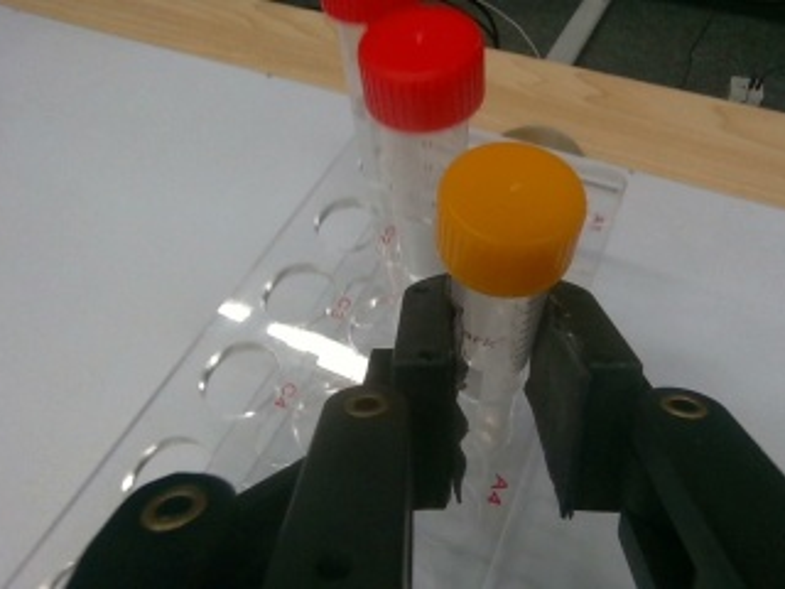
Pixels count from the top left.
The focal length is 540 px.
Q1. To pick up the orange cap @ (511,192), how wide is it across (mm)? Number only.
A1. 16

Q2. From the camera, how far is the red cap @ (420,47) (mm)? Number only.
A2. 84

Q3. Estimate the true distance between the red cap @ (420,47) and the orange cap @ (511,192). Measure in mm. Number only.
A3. 37

